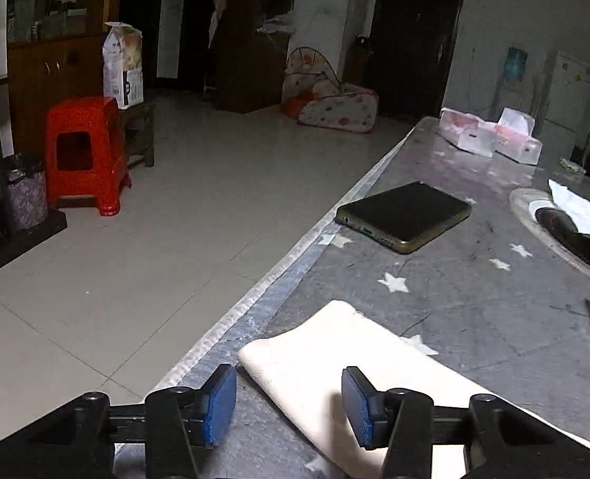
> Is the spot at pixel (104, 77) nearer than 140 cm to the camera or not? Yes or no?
no
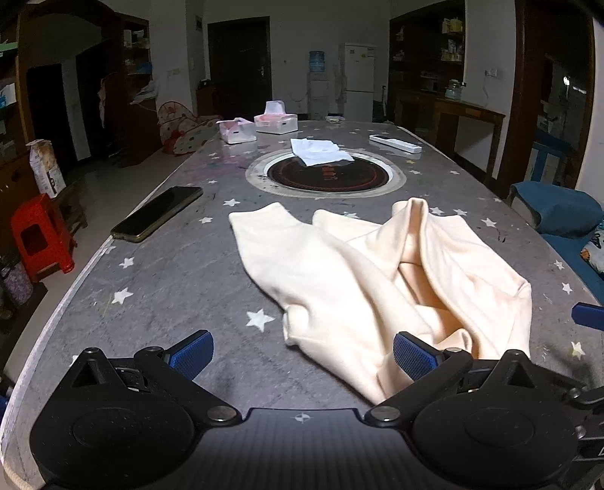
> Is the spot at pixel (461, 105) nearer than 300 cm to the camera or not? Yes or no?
yes
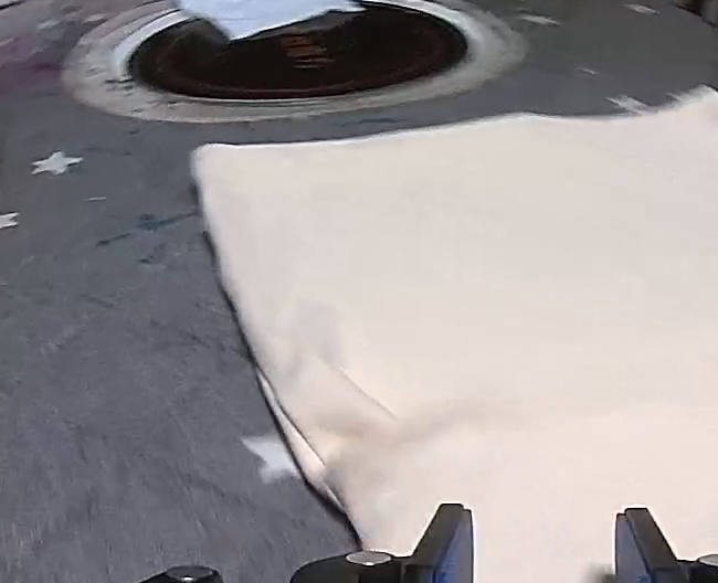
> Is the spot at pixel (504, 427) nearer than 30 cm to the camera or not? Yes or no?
yes
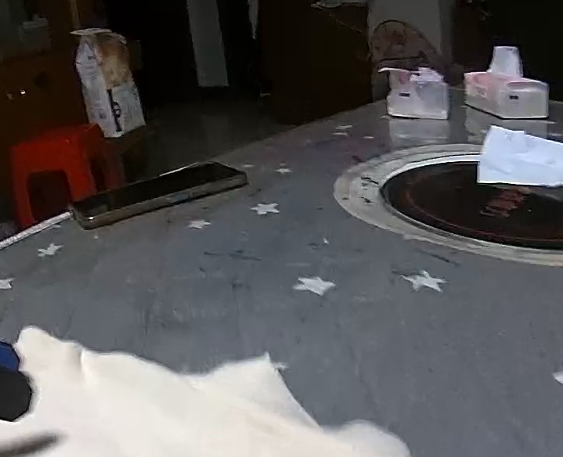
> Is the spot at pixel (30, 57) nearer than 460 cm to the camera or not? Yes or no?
yes
